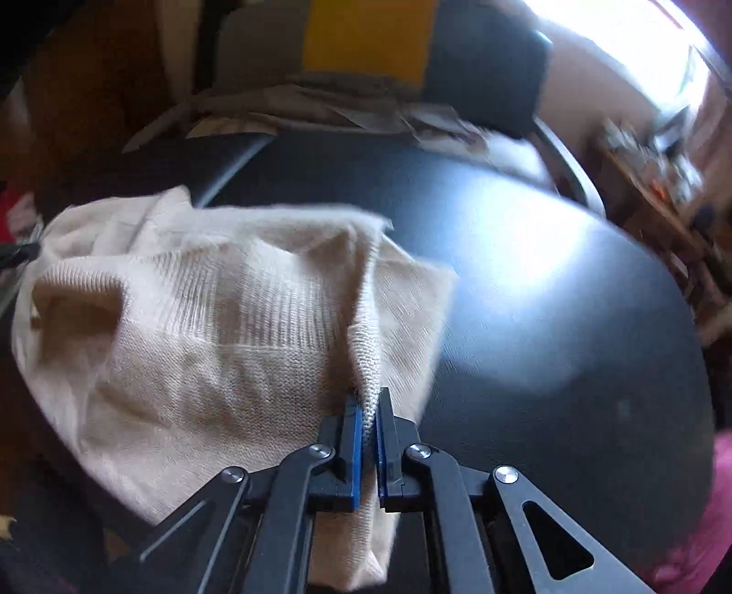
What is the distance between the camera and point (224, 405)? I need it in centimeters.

12.0

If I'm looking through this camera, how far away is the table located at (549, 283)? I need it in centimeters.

20.3

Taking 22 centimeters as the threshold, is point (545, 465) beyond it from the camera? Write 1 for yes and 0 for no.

0

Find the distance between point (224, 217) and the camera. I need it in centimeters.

19.6

